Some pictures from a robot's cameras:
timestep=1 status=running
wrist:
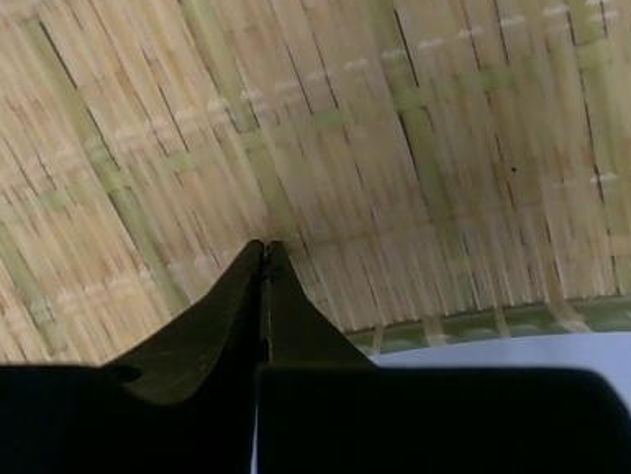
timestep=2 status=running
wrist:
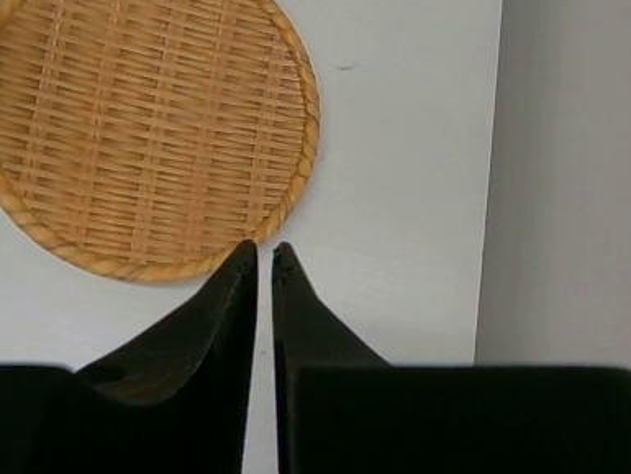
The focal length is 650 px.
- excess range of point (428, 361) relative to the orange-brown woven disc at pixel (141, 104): 0.080 meters.
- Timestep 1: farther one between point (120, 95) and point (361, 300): Point (361, 300).
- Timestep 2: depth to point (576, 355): 0.378 meters.
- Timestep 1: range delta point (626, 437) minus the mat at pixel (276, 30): -0.089 meters.
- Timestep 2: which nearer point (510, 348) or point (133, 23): Point (133, 23).
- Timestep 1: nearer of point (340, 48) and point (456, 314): Point (340, 48).
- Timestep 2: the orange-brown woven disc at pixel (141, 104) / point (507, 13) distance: 0.267 meters.
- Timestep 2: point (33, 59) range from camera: 0.297 meters.
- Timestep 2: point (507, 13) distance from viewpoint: 0.441 meters.
